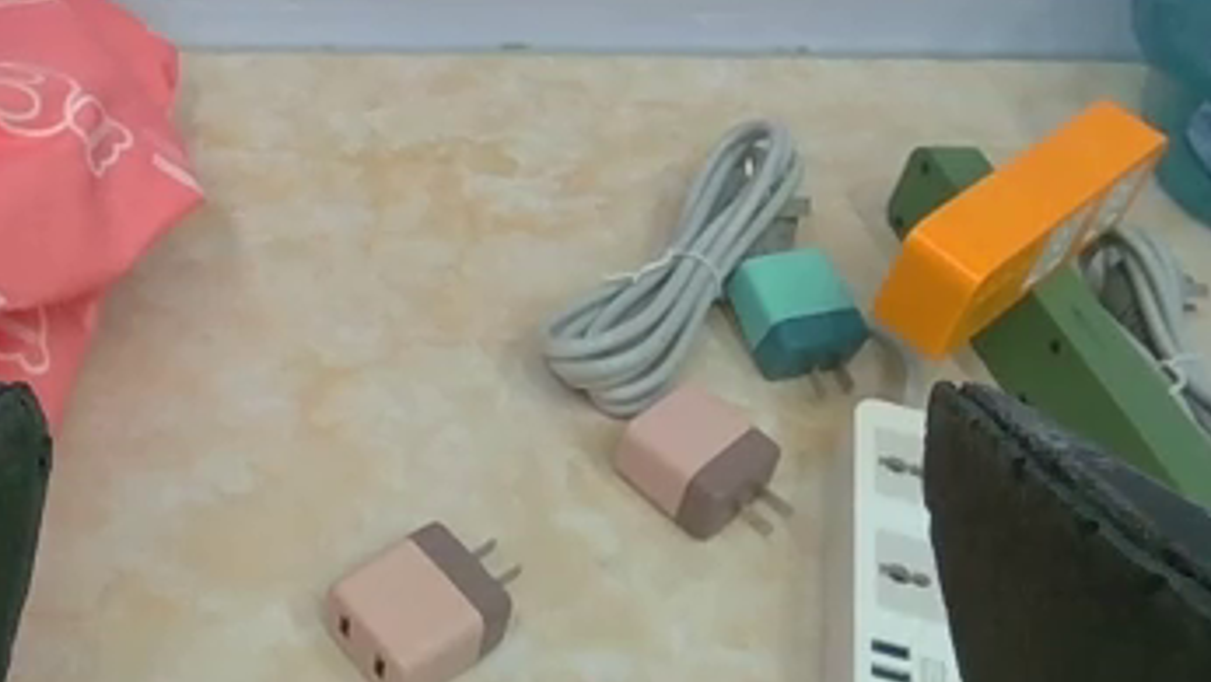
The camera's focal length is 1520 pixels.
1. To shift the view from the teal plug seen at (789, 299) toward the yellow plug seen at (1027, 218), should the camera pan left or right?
right
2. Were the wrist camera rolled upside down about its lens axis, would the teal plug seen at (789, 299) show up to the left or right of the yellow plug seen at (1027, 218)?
right
